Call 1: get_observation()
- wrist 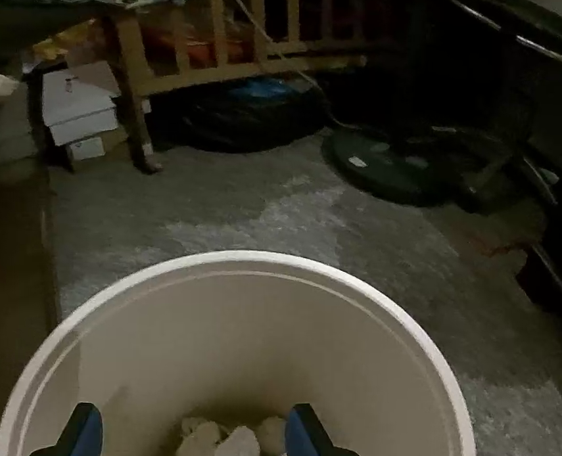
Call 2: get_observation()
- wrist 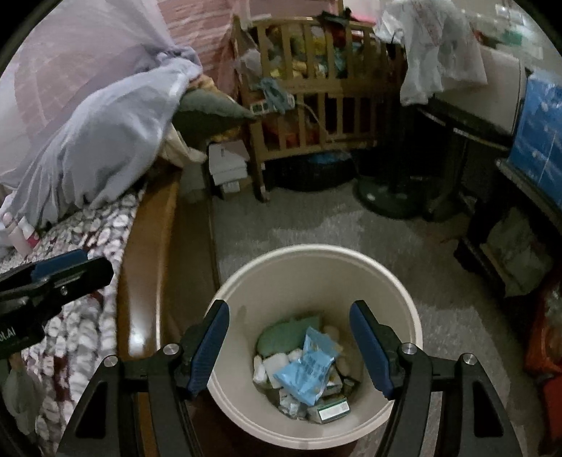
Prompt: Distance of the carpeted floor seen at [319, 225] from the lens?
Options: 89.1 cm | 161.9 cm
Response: 89.1 cm

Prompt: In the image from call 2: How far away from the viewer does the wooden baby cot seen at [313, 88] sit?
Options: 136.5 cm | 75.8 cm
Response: 75.8 cm

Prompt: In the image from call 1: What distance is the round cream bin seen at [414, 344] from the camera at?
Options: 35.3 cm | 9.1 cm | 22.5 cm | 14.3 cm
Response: 22.5 cm

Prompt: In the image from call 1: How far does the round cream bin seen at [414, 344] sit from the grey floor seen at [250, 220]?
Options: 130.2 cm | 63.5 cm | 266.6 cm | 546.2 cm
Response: 63.5 cm

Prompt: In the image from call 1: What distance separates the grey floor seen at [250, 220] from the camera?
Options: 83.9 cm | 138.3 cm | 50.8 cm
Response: 83.9 cm

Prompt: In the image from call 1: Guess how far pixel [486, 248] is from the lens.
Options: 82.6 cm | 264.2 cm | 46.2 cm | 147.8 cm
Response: 82.6 cm

